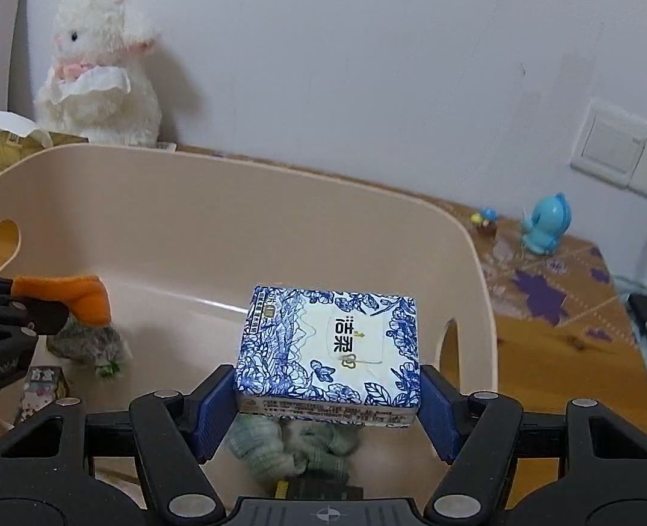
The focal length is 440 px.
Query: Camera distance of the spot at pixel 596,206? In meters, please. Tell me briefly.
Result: The spot at pixel 596,206 has a depth from the camera of 0.479 meters.
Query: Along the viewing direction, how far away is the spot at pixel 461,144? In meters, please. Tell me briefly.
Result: In camera coordinates, the spot at pixel 461,144 has a depth of 0.486 meters.
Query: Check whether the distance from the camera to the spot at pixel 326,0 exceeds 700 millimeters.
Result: no
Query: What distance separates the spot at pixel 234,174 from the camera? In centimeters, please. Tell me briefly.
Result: The range from the camera to the spot at pixel 234,174 is 27.0 centimeters.
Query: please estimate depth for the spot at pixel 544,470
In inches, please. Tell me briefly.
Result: The distance between the lens and the spot at pixel 544,470 is 9.3 inches.
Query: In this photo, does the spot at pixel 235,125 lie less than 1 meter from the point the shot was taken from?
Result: yes
